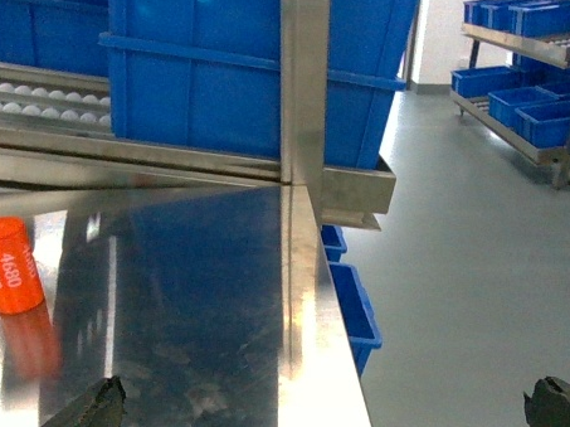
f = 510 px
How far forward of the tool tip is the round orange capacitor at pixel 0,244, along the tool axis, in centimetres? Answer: 32.1
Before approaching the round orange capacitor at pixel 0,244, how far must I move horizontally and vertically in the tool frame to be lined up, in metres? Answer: 0.259 left, 0.128 down
